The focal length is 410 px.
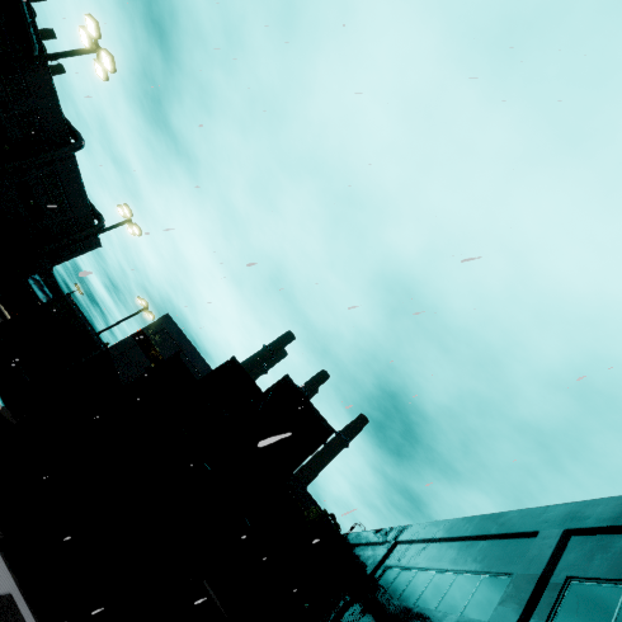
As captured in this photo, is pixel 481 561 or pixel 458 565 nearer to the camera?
pixel 481 561

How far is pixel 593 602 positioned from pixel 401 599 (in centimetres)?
854

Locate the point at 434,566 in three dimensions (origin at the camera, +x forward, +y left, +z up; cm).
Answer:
(1539, -459, -940)

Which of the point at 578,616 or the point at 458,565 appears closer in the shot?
the point at 578,616

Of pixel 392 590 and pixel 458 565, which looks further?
pixel 392 590

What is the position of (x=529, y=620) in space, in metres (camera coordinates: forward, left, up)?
(9.65, -5.06, -7.10)

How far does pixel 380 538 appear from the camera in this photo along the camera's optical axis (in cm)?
2220

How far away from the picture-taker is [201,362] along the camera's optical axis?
3352 centimetres

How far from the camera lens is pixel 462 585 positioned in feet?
43.4

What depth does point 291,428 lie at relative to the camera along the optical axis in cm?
1668

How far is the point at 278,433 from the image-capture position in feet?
60.0

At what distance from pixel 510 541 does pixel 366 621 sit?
278 inches

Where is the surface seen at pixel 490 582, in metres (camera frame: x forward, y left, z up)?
(12.25, -5.29, -7.92)

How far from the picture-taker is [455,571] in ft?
46.3

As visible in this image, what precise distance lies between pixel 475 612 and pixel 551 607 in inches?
114

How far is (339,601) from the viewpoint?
20044 millimetres

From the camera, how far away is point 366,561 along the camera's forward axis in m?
21.7

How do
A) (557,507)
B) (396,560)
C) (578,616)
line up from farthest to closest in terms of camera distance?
(396,560)
(557,507)
(578,616)

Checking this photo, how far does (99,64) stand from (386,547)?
25.7 meters

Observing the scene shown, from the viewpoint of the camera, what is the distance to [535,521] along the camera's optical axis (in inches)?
485

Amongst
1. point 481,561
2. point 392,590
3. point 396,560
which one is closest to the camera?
point 481,561

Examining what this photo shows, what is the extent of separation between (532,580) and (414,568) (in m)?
7.47

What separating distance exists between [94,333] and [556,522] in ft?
49.1
